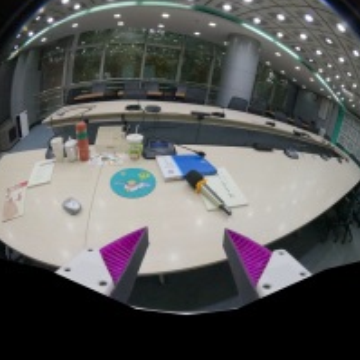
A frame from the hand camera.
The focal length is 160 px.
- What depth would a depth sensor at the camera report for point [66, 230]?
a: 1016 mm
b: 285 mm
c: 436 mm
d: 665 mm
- c: 436 mm
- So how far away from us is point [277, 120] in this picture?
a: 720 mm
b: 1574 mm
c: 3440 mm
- c: 3440 mm
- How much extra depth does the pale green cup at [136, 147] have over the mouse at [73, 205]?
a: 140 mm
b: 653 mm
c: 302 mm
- c: 302 mm
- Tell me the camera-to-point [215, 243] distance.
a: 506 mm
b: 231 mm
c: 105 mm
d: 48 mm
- a: 506 mm
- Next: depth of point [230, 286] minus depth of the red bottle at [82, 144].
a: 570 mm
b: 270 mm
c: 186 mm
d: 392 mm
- b: 270 mm
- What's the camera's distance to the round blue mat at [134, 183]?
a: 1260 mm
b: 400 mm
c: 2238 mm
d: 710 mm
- d: 710 mm
